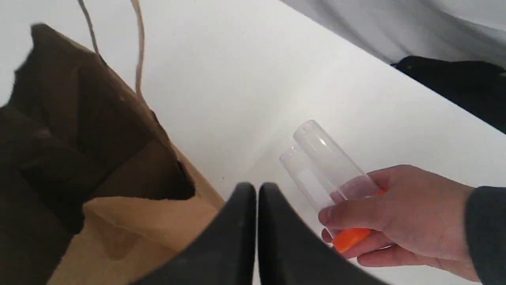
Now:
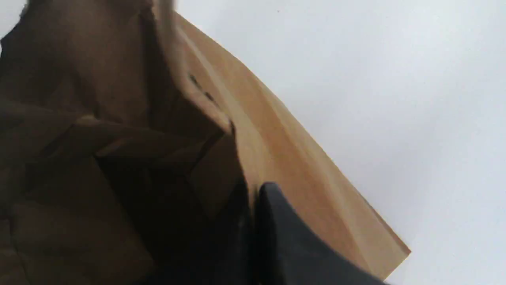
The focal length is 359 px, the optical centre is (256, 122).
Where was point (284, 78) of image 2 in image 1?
[219, 105]
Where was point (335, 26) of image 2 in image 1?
[262, 77]
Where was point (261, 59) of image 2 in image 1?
[204, 88]
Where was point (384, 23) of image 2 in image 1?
[295, 83]
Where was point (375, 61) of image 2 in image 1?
[285, 106]
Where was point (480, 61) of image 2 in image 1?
[347, 119]
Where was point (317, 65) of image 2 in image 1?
[245, 100]
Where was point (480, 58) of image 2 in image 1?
[348, 118]
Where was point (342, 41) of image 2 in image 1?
[266, 88]
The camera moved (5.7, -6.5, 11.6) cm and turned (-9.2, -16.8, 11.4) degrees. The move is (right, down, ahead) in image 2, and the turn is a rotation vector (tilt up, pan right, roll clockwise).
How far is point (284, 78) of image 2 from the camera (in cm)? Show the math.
In image 1: (219, 105)
Lens distortion: small
Corrected for the turn = (219, 105) rotated by (9.2, 16.8, -11.4) degrees = (316, 43)
Shift in y = 43 − 78 = -35 px
Pixels from centre = 43 − 122 = -79 px
Depth = (focal length × move down − pixels from centre × move ahead) / shift = (359 × (-6.5) − (-79) × 11.6) / (-35) = (-2333.5 − (-916.4)) / (-35) = -1417.1 / (-35) = 40.5 cm
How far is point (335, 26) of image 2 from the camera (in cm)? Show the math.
In image 1: (262, 77)
Lens distortion: small
Corrected for the turn = (262, 77) rotated by (9.2, 16.8, -11.4) degrees = (356, 2)
Shift in y = 2 − 26 = -24 px
Pixels from centre = 2 − 122 = -120 px
Depth = (focal length × move down − pixels from centre × move ahead) / shift = (359 × (-6.5) − (-120) × 11.6) / (-24) = (-2333.5 − (-1392)) / (-24) = -941.5 / (-24) = 39.2 cm
